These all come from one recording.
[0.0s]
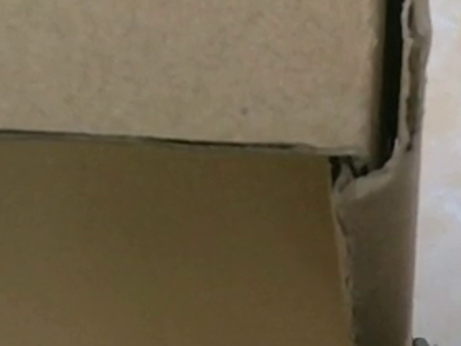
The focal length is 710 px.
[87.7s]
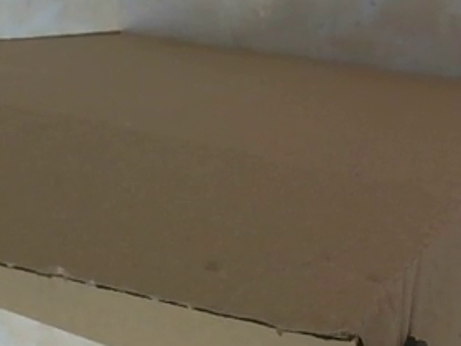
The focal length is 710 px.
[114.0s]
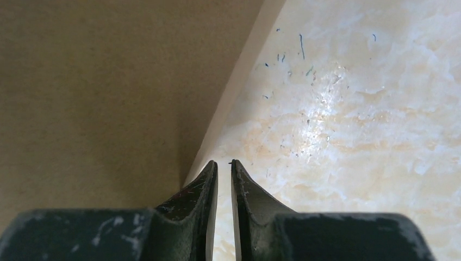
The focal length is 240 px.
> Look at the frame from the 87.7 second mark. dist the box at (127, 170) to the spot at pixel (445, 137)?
They're about 101 millimetres apart.
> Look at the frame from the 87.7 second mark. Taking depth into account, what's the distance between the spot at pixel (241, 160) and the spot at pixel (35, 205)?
Around 50 millimetres, point to point.
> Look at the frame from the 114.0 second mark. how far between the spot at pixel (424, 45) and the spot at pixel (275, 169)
About 192 millimetres apart.
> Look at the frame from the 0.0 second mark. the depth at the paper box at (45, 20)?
Looks like 73 millimetres.
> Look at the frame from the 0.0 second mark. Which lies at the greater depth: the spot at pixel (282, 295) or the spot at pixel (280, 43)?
I think the spot at pixel (282, 295).
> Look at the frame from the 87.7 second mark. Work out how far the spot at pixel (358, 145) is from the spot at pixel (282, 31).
Approximately 184 millimetres.
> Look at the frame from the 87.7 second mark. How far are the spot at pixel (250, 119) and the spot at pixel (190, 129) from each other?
The distance is about 27 millimetres.
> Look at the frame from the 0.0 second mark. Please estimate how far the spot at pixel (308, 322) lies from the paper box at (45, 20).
About 132 millimetres apart.
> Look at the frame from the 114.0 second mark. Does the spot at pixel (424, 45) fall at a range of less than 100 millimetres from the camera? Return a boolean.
False
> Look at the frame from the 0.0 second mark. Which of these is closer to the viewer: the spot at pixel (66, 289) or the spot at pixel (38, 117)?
The spot at pixel (38, 117) is in front.
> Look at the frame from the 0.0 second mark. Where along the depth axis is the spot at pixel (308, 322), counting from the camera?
Estimated at 188 millimetres.
